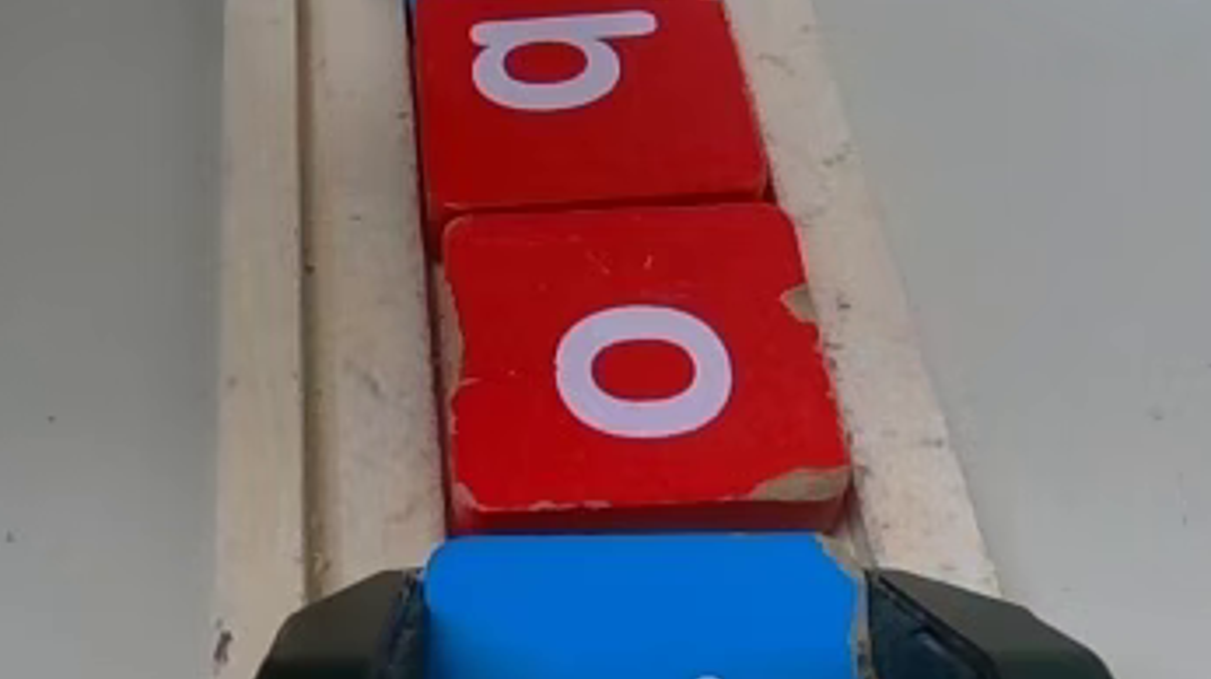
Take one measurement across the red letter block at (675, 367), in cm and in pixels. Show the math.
Real size ~ 3.0 cm
Edges: (445, 374), (820, 364)
Size in the image = sqrt((820 - 445)**2 + (374 - 364)**2) = 375 px
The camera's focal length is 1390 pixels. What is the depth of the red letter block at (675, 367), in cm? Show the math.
Distance from the camera = focal length * real size / size in the image = 1390 * 3.0 / 375 = 11.1 cm
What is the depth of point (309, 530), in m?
0.111
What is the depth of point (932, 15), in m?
0.149
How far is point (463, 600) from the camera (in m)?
0.093
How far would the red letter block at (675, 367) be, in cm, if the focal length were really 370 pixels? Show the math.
Distance from the camera = focal length * real size / size in the image = 370 * 3.0 / 375 = 3.0 cm
